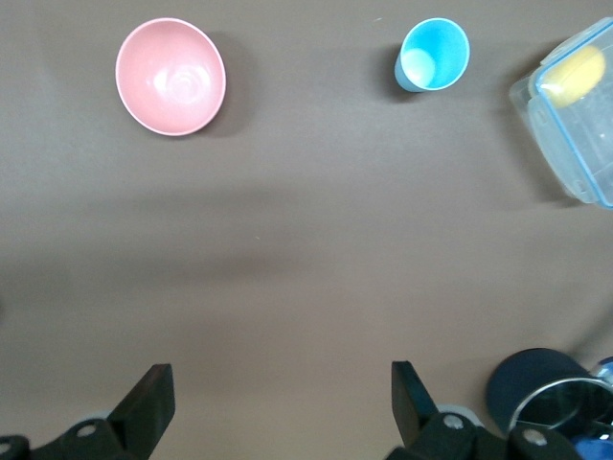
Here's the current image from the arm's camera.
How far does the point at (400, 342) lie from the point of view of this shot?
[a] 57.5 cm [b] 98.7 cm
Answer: [a]
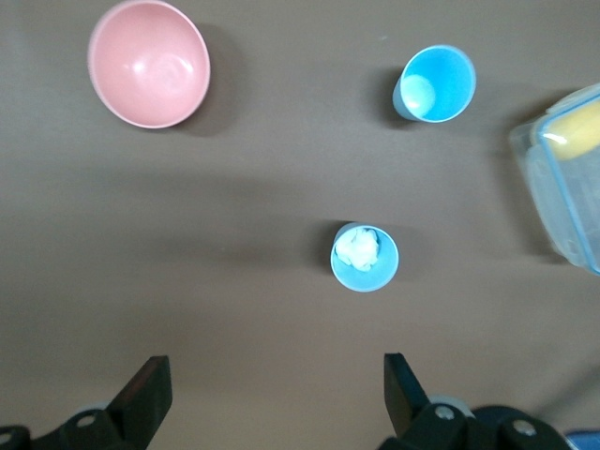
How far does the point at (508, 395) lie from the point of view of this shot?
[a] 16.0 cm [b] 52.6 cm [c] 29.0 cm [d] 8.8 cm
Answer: [b]
